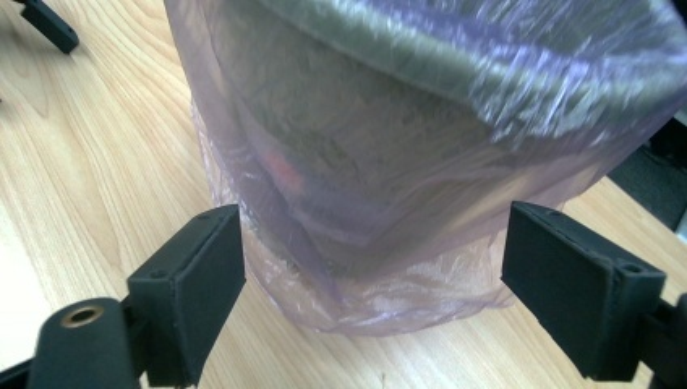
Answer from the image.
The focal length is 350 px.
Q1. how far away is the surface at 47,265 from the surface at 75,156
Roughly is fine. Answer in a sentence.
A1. Measured in 3D, the distance from the surface at 75,156 to the surface at 47,265 is 3 in.

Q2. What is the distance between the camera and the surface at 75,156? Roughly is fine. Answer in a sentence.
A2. The surface at 75,156 appears at a camera distance of 10 in.

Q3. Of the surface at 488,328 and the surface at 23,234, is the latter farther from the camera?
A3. No

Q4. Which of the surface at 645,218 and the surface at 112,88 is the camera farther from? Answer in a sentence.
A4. Of the surface at 645,218 and the surface at 112,88, the one sitting further away is the surface at 645,218.

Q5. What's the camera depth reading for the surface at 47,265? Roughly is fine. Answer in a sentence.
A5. Looking through the camera, the surface at 47,265 is about 8 in away.

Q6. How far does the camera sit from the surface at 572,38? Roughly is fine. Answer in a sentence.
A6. The distance from the camera to the surface at 572,38 is 8 in.

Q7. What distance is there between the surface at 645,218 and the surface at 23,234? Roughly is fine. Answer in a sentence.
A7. A string stretched from the surface at 645,218 to the surface at 23,234 would measure 23 in.

